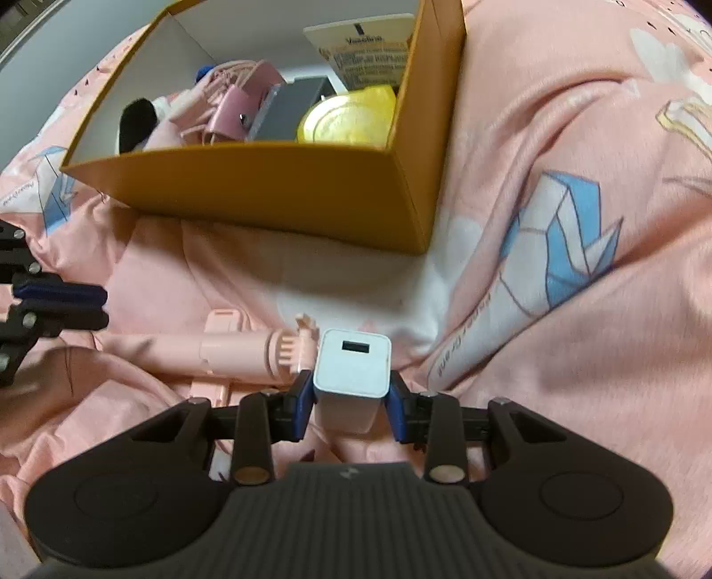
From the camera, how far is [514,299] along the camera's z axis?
11.3 cm

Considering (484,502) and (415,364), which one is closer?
(484,502)

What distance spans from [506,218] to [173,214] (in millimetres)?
258

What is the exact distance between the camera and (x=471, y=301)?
0.147 metres

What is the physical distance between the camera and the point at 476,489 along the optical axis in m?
0.052

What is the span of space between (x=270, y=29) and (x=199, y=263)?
0.226 m

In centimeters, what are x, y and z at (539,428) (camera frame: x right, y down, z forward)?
(4.9, 3.2, 6.9)

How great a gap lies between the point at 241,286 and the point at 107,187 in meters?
0.153

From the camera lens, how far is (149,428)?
0.223ft

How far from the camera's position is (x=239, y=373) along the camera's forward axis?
19.0cm

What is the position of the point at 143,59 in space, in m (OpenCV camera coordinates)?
(-0.199, -0.240, 0.210)

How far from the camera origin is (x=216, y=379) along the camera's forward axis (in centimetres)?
20.4

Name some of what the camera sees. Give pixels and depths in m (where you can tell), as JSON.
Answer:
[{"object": "grey box", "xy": [293, 107]}, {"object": "printed card", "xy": [369, 49]}, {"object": "orange box", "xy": [267, 187], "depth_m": 0.144}, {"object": "yellow round case", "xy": [347, 118]}, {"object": "white charger block", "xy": [351, 365], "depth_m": 0.119}]

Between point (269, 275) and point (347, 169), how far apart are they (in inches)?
5.02

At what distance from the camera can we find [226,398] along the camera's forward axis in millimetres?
201

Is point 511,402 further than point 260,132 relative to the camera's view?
No

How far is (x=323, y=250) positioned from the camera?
210 millimetres

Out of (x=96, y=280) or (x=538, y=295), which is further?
(x=96, y=280)
